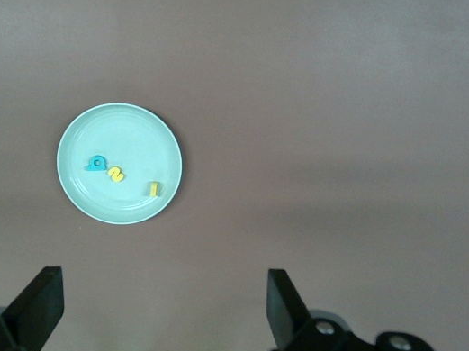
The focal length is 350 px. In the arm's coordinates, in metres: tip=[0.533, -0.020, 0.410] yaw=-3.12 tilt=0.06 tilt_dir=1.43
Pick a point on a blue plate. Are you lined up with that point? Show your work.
Blue plate: at (123, 137)
Where the gripper would land: (184, 142)
Gap right in the image ≈ -0.098 m
Gap up in the image ≈ 0.010 m
Image right, in the arm's axes = (cos(yaw), sin(yaw)) = (cos(-3.12), sin(-3.12)) = (-1.000, -0.022)
Image up, in the arm's axes = (-sin(yaw), cos(yaw)) = (0.022, -1.000)
Move = gap right × image right + gap up × image up = -0.098 × (-1.000, -0.022) + 0.010 × (0.022, -1.000) = (0.098, -0.008) m
New position = tip + move = (0.533, -0.020) + (0.098, -0.008) = (0.631, -0.028) m
Distance to move = √(0.098² + (-0.008)²) = 0.098 m
Lined up (within 0.02 m)? 0.098 ≥ 0.02, so no
